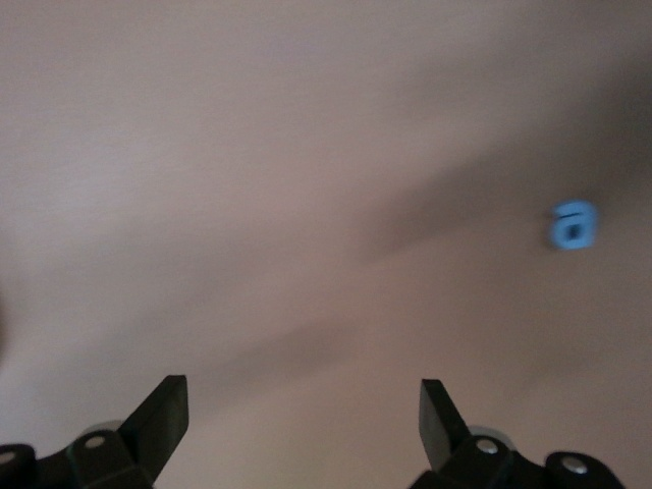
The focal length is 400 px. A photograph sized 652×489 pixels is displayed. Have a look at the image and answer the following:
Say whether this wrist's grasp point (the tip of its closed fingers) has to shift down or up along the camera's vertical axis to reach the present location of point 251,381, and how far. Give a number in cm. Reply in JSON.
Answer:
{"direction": "down", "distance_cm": 4.3}

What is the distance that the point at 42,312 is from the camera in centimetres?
29.3

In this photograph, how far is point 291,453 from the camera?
1.109ft

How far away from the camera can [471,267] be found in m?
0.283

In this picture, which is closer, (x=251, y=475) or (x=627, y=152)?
(x=627, y=152)

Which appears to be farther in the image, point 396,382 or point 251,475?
point 251,475

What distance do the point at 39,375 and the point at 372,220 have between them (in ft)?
0.948

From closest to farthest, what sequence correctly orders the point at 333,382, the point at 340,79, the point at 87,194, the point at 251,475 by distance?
the point at 340,79, the point at 87,194, the point at 333,382, the point at 251,475

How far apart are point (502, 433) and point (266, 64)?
0.339 meters

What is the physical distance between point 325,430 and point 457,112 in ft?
0.871

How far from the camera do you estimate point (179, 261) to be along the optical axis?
280 millimetres

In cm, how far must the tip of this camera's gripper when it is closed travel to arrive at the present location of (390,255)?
14.0

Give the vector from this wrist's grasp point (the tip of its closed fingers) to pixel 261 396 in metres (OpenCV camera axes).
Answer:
(-0.045, 0.057, 0.154)

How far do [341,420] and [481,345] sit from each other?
0.128 meters

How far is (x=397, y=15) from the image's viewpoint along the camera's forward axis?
0.760 ft

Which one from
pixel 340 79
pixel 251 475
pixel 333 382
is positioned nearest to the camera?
pixel 340 79

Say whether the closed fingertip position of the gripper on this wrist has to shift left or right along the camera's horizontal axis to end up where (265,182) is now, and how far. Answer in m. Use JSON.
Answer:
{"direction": "left", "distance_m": 0.032}

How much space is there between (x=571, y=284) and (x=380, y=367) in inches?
6.07

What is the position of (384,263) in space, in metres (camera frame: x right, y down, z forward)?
(0.039, 0.010, 0.282)

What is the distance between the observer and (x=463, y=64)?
240 mm

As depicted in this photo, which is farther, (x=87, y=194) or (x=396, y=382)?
(x=396, y=382)

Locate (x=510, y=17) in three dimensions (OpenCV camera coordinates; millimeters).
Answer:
(108, -137, 232)

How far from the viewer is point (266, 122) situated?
0.823 ft

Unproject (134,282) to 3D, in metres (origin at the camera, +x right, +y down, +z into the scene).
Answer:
(-0.141, 0.025, 0.285)

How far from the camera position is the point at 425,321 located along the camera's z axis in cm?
29.7

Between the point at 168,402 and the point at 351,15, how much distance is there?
225mm

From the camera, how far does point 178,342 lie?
302mm
